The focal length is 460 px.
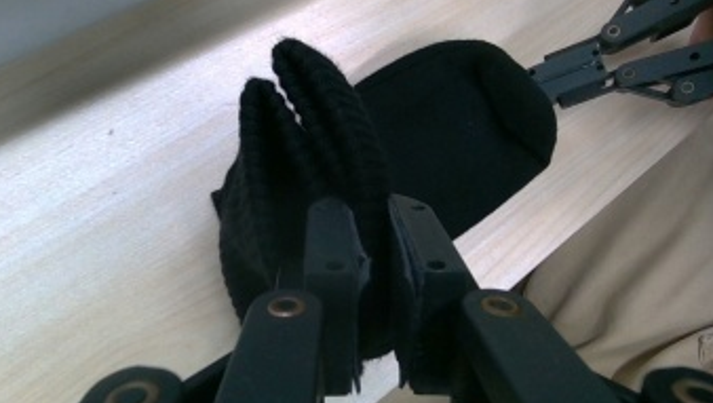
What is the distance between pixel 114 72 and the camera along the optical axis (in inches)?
6.95

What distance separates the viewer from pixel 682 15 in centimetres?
21.3

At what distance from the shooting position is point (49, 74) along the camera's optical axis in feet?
0.550

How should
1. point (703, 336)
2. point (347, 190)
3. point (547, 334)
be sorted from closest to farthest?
point (547, 334) → point (347, 190) → point (703, 336)

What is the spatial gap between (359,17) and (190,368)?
0.173 meters

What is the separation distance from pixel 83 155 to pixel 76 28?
0.158 feet

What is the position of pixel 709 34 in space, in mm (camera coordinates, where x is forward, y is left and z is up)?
(229, -166, 79)

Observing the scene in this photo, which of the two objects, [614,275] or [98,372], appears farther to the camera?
[614,275]

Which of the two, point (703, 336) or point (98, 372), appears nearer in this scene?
point (98, 372)

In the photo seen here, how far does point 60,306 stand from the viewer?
165 millimetres

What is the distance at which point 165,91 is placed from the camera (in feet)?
0.602

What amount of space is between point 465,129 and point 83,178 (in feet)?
0.555

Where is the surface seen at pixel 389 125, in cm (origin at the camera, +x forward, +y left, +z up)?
(21.5, -1.5, 3.5)

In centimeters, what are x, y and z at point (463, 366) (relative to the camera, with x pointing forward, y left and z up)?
(7.6, -1.7, -2.7)

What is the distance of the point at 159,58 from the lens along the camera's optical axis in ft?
0.601

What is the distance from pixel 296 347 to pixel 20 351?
155 mm

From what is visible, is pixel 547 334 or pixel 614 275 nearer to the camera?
pixel 547 334

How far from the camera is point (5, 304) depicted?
158 millimetres

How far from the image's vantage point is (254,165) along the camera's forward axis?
12.7 cm

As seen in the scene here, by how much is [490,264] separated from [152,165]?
0.167 metres

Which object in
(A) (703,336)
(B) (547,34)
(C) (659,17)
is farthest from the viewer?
(A) (703,336)

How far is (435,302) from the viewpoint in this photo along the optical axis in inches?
3.08

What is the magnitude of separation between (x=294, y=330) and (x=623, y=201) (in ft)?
1.250
